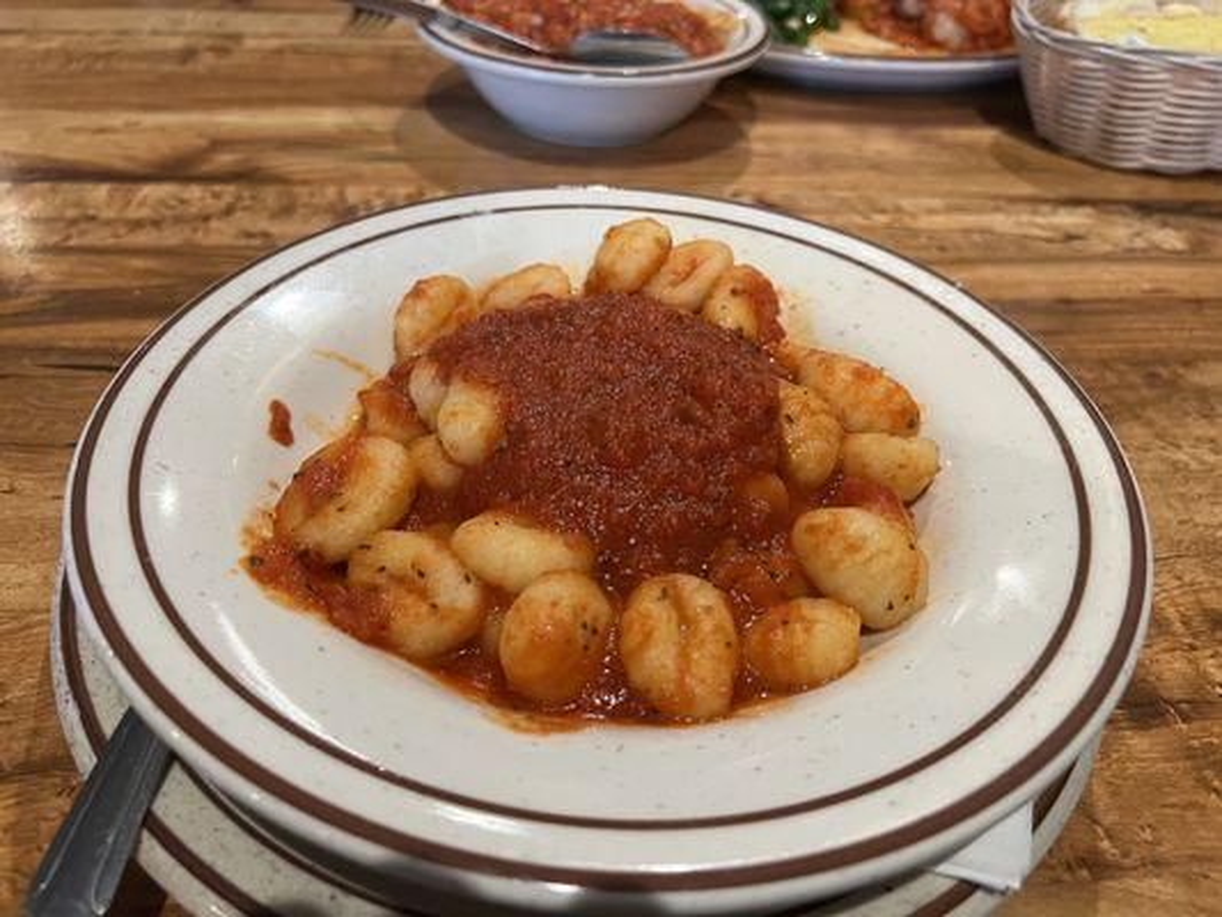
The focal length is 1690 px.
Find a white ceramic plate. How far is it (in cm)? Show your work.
Pixel: (883, 69)
Opposite edges: (755, 67), (1016, 74)
Size in pixels = sqrt((1016 - 755)**2 + (74 - 67)**2) = 261 px
Real size ~ 12.2 cm
Depth = focal length * real size / size in pixels = 1690 * 12.2 / 261 = 79.0 cm
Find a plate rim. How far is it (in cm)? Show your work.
Pixel: (1058, 739)
Opposite edges: (85, 436), (1131, 647)
Size in pixels = sqrt((1131 - 85)**2 + (647 - 436)**2) = 1067 px
Real size ~ 24.4 cm
Depth = focal length * real size / size in pixels = 1690 * 24.4 / 1067 = 38.6 cm
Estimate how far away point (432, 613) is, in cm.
42.2
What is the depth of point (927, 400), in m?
0.491
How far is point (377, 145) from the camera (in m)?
0.732
